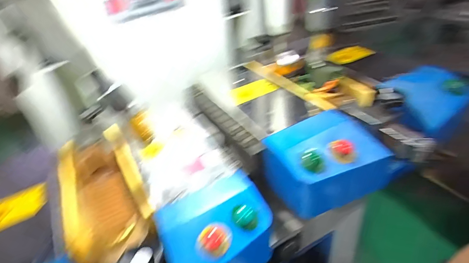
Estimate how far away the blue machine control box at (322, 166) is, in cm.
68.1
